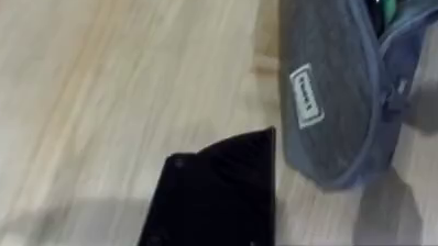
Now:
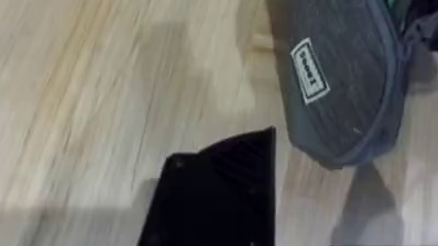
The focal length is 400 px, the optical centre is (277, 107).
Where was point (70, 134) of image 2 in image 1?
[73, 152]
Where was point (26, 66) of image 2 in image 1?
[36, 89]
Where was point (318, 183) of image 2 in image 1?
[310, 203]
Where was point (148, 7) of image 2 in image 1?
[148, 30]
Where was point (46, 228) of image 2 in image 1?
[47, 239]
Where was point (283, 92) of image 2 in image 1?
[277, 111]
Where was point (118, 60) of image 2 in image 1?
[119, 82]
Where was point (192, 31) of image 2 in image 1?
[190, 52]
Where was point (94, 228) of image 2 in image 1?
[90, 241]
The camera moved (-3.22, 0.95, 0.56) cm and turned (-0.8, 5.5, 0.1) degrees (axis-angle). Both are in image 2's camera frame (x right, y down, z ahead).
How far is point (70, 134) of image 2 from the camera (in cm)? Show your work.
In image 1: (73, 152)
Lens distortion: small
Without the rotation = (73, 152) rotated by (0.8, -5.5, -0.1) degrees = (22, 149)
Disparity in x = 22 - 70 = -48 px
Pixels from centre = 22 - 277 = -255 px
Depth = (focal length * move right - pixels from centre * move ahead) / disparity = (400 * (-3.22) - (-255) * 0.56) / (-48) = (-1288 - (-142.8)) / (-48) = -1145.2 / (-48) = 23.9 cm
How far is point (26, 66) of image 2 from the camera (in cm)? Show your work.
In image 1: (36, 89)
Lens distortion: small
Without the rotation = (36, 89) rotated by (0.8, -5.5, -0.1) degrees = (-20, 82)
Disparity in x = -20 - 26 = -46 px
Pixels from centre = -20 - 277 = -297 px
Depth = (focal length * move right - pixels from centre * move ahead) / disparity = (400 * (-3.22) - (-297) * 0.56) / (-46) = (-1288 - (-166.32)) / (-46) = -1121.68 / (-46) = 24.4 cm
